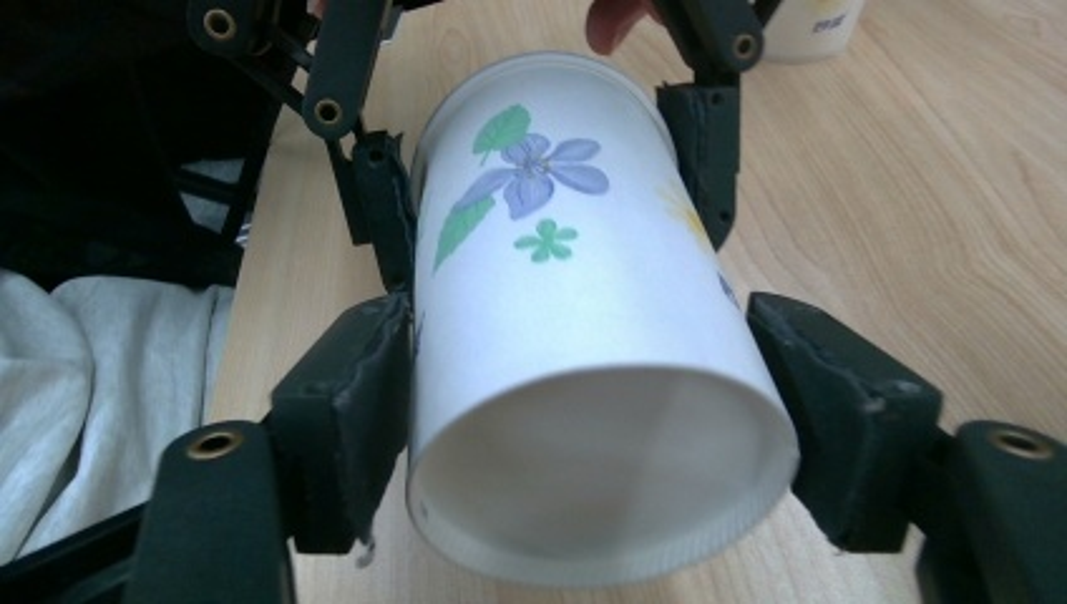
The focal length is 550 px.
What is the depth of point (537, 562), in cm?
9.0
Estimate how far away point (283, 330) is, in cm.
24.9
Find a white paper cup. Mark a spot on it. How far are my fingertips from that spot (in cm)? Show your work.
Where the fingertips would meet: pixel (575, 333), depth ≈ 11.2 cm
White paper cup: pixel (602, 456), depth ≈ 7.0 cm
Forward = object depth − fingertip depth = 7.0 − 11.2 = -4.2 cm
Right of the fingertips ≈ 0.0 cm
Down from the fingertips ≈ 1.3 cm
Total distance = √(forward² + right² + down²) = √((-4.2)² + 0.0² + 1.3²) = 4.4 cm
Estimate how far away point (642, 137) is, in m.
0.092
